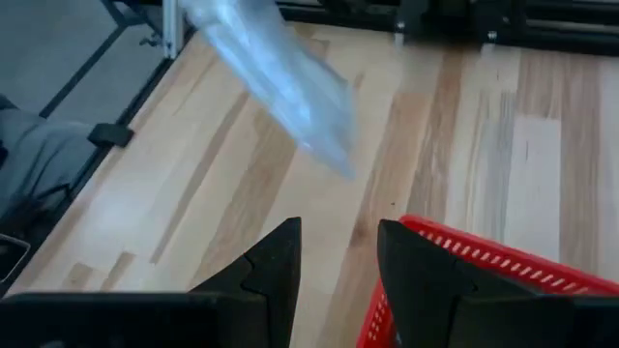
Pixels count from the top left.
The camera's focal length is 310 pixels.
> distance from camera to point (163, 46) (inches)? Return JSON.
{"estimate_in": 18.6}
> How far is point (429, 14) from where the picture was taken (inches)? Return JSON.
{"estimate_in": 15.6}
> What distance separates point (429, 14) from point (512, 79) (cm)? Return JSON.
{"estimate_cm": 12.9}
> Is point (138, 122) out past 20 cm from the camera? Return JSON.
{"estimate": true}
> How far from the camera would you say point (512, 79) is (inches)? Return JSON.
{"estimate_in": 14.2}
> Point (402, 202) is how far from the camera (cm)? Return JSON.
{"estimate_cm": 30.9}
